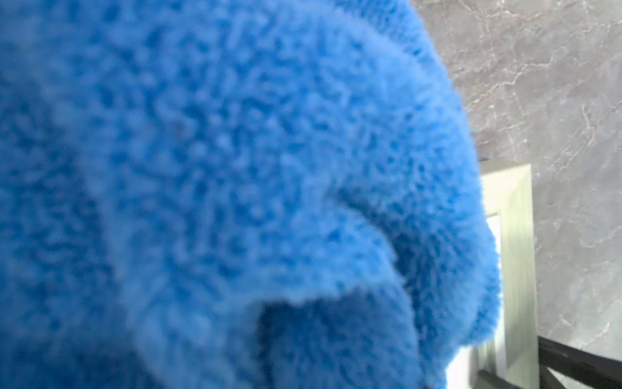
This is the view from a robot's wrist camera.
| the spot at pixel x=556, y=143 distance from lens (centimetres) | 15.2 |
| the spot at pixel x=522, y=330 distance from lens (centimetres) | 13.0 |
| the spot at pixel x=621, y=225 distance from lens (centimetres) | 18.5 |
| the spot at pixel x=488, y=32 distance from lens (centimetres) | 12.5 |
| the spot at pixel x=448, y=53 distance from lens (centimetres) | 12.0 |
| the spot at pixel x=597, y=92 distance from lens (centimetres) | 15.8 |
